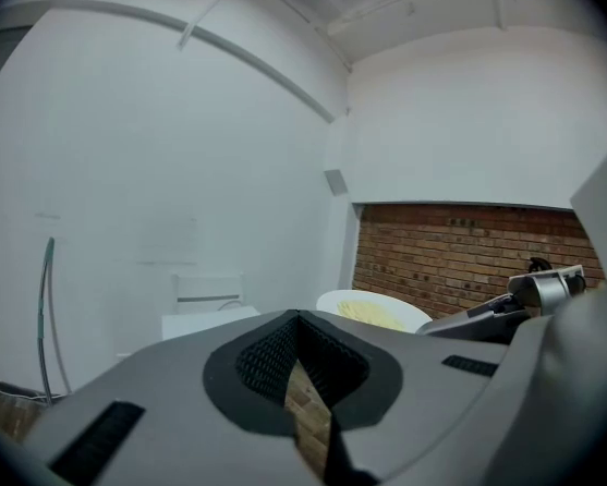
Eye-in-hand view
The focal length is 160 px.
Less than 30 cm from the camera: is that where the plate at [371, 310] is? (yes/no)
Yes
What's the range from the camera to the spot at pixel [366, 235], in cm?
It's roughly 135.5 cm from the lens.
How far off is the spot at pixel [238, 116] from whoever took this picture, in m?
It's 0.679 m away.
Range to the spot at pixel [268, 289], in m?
That's 0.979 m.
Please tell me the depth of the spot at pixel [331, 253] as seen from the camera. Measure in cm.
The depth is 129.1 cm.
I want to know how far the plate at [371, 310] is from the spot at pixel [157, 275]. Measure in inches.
Estimated: 31.0 in.
